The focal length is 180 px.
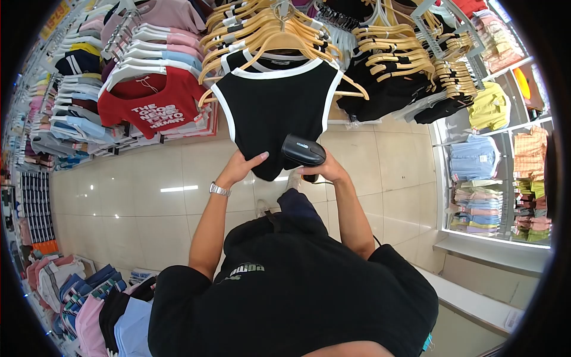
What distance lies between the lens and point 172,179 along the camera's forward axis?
50.24 inches

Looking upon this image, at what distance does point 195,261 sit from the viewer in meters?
0.367

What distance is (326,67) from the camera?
34.4 cm

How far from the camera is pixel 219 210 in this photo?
1.407 ft

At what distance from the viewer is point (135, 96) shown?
437mm

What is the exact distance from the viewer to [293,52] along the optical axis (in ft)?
1.506

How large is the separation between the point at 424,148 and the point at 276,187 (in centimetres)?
168.7

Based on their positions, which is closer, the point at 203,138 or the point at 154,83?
the point at 154,83

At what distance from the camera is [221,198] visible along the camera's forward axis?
0.435 meters

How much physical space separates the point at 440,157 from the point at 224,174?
2.170 m

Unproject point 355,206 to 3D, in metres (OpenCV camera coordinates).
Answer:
(0.194, 0.075, 0.432)

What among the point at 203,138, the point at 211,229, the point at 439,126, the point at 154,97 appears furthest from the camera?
the point at 439,126

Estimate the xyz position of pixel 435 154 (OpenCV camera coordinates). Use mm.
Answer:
(1750, -256, 1482)

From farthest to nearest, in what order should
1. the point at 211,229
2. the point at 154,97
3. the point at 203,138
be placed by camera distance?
the point at 203,138
the point at 154,97
the point at 211,229

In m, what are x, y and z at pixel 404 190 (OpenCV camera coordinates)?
(1.196, 0.129, 1.442)

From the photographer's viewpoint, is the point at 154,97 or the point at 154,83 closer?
the point at 154,83

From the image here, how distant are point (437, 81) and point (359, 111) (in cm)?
50.9

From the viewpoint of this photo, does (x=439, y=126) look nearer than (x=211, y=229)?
No

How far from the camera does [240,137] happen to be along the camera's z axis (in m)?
0.432

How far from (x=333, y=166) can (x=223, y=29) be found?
0.492 m

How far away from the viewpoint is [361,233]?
42.3 centimetres

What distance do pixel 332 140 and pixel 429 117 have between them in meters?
0.846

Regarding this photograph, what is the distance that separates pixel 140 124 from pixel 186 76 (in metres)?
0.365
